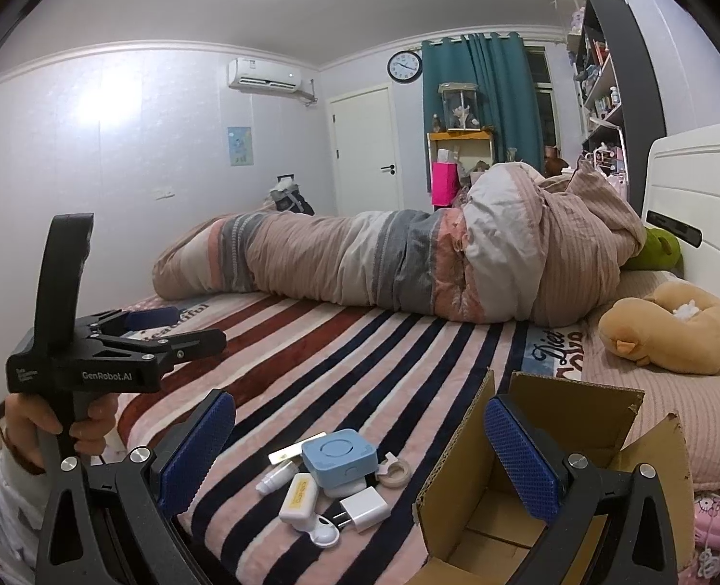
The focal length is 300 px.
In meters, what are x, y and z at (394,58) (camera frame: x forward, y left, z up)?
(2.593, -0.403, 2.675)

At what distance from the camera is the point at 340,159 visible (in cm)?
346.7

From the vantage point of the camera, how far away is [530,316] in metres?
0.61

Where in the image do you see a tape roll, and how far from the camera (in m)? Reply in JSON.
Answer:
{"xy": [396, 473], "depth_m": 0.318}

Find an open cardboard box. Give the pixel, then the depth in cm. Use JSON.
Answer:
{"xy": [478, 487], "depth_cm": 22.9}

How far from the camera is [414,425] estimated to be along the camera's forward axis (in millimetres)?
399

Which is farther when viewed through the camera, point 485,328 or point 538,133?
point 538,133

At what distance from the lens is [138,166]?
66.33 inches

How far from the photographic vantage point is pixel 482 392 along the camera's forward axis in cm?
20.8

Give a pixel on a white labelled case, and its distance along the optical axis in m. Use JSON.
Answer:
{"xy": [299, 499], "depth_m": 0.265}

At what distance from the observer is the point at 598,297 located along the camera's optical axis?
492 millimetres

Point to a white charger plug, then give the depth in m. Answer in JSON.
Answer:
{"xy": [365, 509], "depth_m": 0.255}

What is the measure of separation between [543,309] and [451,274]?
0.23 meters

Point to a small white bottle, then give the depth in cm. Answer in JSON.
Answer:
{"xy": [275, 477], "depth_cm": 30.3}

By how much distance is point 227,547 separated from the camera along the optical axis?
0.21 meters

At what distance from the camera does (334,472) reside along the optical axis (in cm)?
28.6

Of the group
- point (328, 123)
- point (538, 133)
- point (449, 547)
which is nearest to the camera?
point (449, 547)

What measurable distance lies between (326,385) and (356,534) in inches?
11.40

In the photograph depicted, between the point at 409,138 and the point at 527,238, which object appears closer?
the point at 527,238

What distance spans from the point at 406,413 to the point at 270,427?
212 mm

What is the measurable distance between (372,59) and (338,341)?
3.54 m

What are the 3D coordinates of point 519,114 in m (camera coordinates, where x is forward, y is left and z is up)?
(2.143, -1.506, 1.708)

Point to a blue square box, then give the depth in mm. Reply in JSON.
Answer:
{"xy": [339, 457], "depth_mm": 307}
